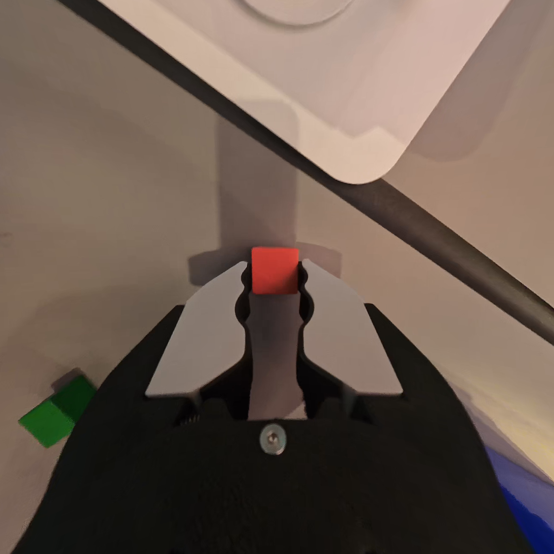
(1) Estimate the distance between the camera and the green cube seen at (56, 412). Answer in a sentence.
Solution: It's roughly 13.9 centimetres from the lens.
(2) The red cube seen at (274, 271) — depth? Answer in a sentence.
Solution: The depth is 12.4 centimetres.
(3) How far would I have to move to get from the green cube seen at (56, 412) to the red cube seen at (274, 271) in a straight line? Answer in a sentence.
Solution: The distance is about 15.6 centimetres.
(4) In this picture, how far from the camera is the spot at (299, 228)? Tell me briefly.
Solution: 15.2 centimetres or so.
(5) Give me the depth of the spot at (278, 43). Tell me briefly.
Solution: Looks like 12.8 centimetres.
